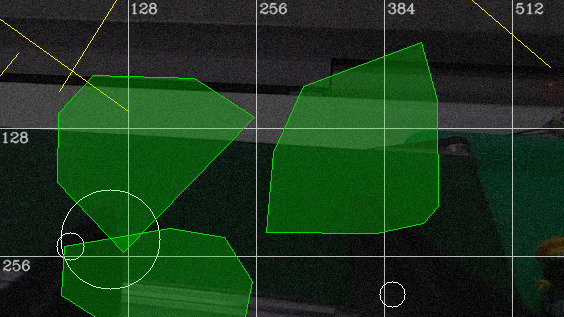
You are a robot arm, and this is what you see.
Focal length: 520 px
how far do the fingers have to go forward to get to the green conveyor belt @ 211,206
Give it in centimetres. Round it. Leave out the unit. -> 23
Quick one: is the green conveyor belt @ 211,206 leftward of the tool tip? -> Yep
